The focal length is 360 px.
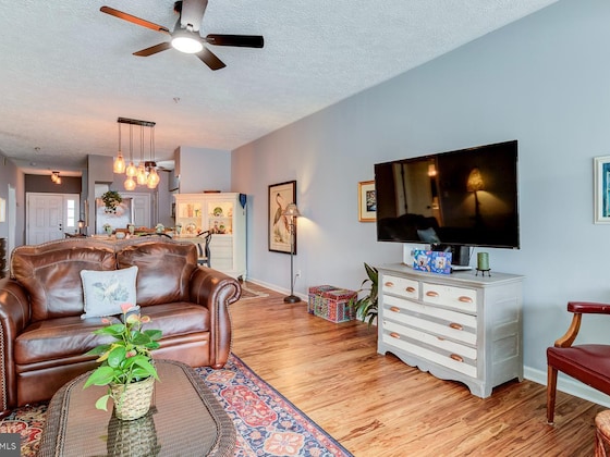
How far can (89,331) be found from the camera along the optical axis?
2.34 metres

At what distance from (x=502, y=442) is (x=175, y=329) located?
2.20 meters

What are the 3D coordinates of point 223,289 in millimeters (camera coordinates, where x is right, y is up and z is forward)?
(-659, -498, 2859)

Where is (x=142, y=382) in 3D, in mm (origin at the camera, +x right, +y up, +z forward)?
(-656, -620, 1412)

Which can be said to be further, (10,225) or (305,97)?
(10,225)

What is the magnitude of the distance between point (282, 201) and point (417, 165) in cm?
299

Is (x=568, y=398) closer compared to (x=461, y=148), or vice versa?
(x=568, y=398)

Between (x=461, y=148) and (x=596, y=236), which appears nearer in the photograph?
(x=596, y=236)

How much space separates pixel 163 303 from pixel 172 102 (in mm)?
2762

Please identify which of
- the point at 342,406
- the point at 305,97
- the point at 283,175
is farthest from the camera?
the point at 283,175

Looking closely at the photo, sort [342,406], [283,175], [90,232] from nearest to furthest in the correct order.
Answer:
[342,406], [283,175], [90,232]

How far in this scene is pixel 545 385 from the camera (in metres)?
2.65

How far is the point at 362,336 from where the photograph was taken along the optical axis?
3.72m

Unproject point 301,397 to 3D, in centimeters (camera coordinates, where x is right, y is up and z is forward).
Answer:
(-3, -116, 244)

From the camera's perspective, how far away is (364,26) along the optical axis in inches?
112

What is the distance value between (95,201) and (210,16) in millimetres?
7353

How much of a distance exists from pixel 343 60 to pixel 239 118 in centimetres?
227

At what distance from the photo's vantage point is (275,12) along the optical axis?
2614mm

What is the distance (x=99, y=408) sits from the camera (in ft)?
4.40

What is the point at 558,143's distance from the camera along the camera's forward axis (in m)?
2.62

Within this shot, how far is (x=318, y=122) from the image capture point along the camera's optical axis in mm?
4976

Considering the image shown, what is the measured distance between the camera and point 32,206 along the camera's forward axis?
10.9m

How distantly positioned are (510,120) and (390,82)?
4.69 ft
